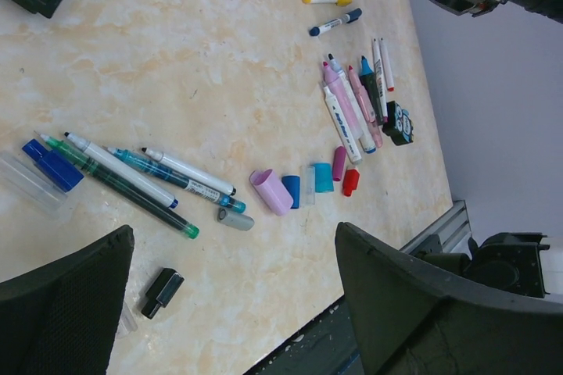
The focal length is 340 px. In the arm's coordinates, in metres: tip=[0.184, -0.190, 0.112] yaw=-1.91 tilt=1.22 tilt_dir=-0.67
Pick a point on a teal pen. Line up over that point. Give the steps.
Teal pen: at (140, 163)
Where the gripper would land: (135, 241)
Offset right in the image ≈ -0.003 m
Offset up in the image ≈ 0.051 m
Image right, in the arm's axes = (cos(yaw), sin(yaw)) = (cos(-1.91), sin(-1.91)) = (-0.333, -0.943)
Image up, in the arm's axes = (-sin(yaw), cos(yaw)) = (0.943, -0.333)
Move = offset right * image right + offset up * image up = -0.003 * (-0.333, -0.943) + 0.051 * (0.943, -0.333) = (0.049, -0.014) m
New position = tip + move = (0.184, -0.190) + (0.049, -0.014) = (0.233, -0.204) m
Distance to move = sqrt(0.049^2 + (-0.014)^2) = 0.051 m
Lined up before the move (within 0.02 m)? 0.051 >= 0.02, so no
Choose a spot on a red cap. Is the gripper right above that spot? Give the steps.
Red cap: at (352, 176)
Where the gripper would land: (135, 241)
Offset right in the image ≈ 0.263 m
Offset up in the image ≈ 0.087 m
Image right, in the arm's axes = (cos(yaw), sin(yaw)) = (cos(-1.91), sin(-1.91)) = (-0.333, -0.943)
Image up, in the arm's axes = (-sin(yaw), cos(yaw)) = (0.943, -0.333)
Move = offset right * image right + offset up * image up = 0.263 * (-0.333, -0.943) + 0.087 * (0.943, -0.333) = (-0.006, -0.277) m
New position = tip + move = (0.184, -0.190) + (-0.006, -0.277) = (0.178, -0.467) m
Distance to move = sqrt((-0.006)^2 + (-0.277)^2) = 0.277 m
Lined up (within 0.02 m)? 0.277 >= 0.02, so no
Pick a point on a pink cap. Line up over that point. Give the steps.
Pink cap: at (340, 151)
Where the gripper would land: (135, 241)
Offset right in the image ≈ 0.243 m
Offset up in the image ≈ 0.114 m
Image right, in the arm's axes = (cos(yaw), sin(yaw)) = (cos(-1.91), sin(-1.91)) = (-0.333, -0.943)
Image up, in the arm's axes = (-sin(yaw), cos(yaw)) = (0.943, -0.333)
Move = offset right * image right + offset up * image up = 0.243 * (-0.333, -0.943) + 0.114 * (0.943, -0.333) = (0.027, -0.267) m
New position = tip + move = (0.184, -0.190) + (0.027, -0.267) = (0.211, -0.457) m
Distance to move = sqrt(0.027^2 + (-0.267)^2) = 0.268 m
Lined up before the move (within 0.02 m)? 0.268 >= 0.02, so no
